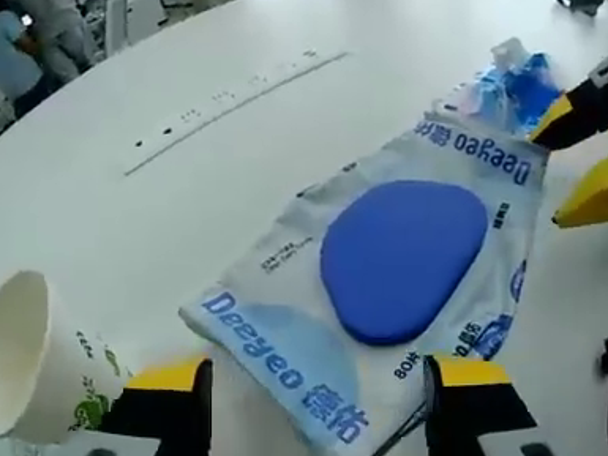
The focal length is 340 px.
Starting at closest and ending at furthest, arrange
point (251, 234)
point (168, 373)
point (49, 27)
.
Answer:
1. point (168, 373)
2. point (251, 234)
3. point (49, 27)

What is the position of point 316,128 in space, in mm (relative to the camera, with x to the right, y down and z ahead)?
(10, -82, 266)

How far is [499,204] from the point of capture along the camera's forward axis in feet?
0.579

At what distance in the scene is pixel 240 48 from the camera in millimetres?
441

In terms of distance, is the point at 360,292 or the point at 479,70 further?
the point at 479,70

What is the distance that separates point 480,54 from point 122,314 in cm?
44.9

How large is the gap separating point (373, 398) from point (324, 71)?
1.051 feet

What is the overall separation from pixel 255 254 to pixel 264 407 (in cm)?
8.1

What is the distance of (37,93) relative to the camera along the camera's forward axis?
62.62 inches

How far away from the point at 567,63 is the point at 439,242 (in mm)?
393

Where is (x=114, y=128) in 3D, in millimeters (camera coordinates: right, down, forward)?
(-234, -121, 351)

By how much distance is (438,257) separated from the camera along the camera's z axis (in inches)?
6.15

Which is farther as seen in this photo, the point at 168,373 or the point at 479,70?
the point at 479,70

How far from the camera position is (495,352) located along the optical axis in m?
0.131

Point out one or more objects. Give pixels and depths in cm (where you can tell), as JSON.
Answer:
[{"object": "round white table", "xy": [243, 115], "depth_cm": 30.1}, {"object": "paper cup", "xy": [30, 360]}, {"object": "flat Deeyeo wet-wipe pack", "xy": [378, 297], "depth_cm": 14.9}]

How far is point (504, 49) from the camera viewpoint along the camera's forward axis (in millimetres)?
234

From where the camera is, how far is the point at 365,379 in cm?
13.1

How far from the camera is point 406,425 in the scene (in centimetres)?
11.9
